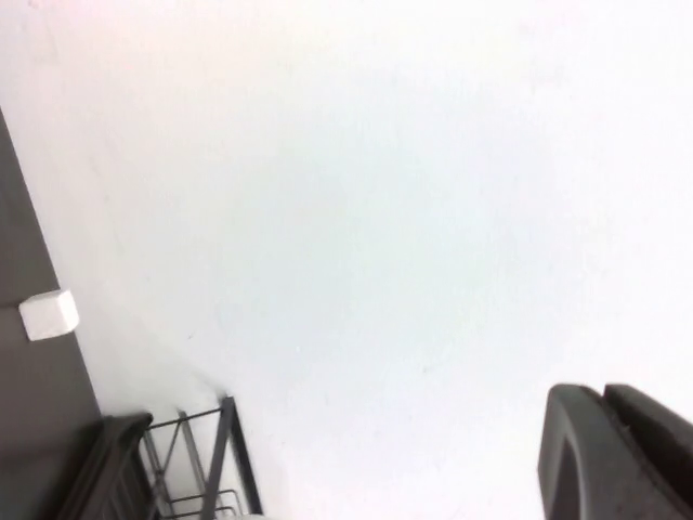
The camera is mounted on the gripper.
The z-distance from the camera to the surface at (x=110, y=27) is 60.2 centimeters.
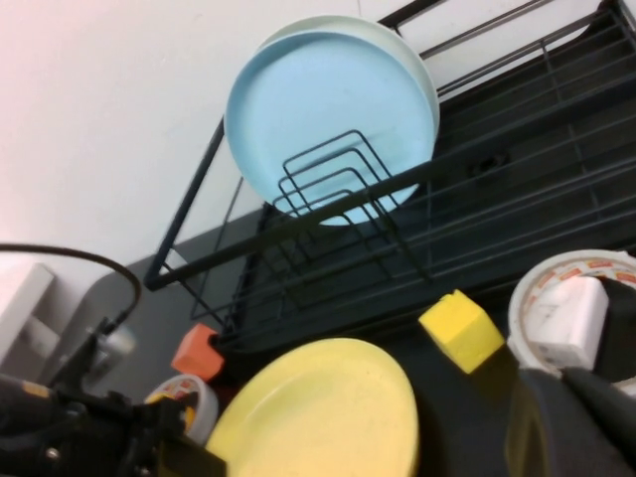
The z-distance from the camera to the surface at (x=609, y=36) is 59.0 centimeters.
